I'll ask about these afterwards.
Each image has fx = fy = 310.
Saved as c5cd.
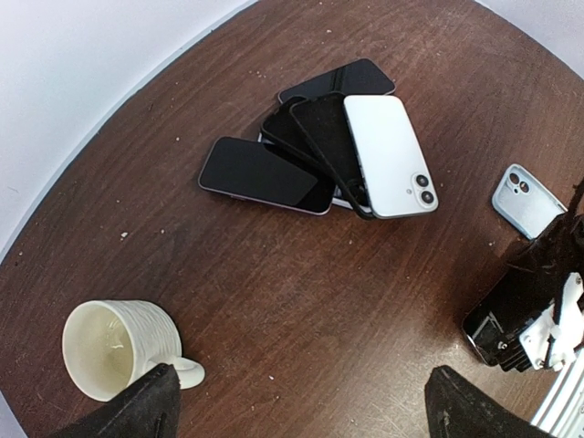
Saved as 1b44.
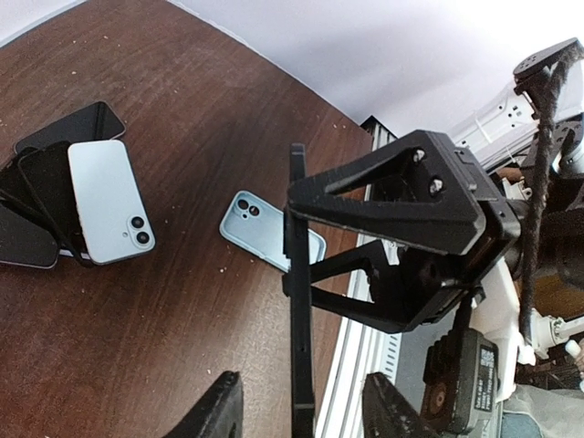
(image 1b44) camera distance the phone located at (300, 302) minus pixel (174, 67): -340 millimeters
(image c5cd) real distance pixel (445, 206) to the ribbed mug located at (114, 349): 410 millimeters
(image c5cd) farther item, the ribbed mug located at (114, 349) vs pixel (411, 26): pixel (411, 26)
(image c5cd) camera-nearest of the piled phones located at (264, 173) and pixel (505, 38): the piled phones located at (264, 173)
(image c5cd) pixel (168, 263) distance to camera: 319 millimeters
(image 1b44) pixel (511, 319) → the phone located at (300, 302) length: 100 millimeters
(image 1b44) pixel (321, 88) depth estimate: 691 millimeters
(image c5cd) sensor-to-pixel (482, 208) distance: 320 millimeters
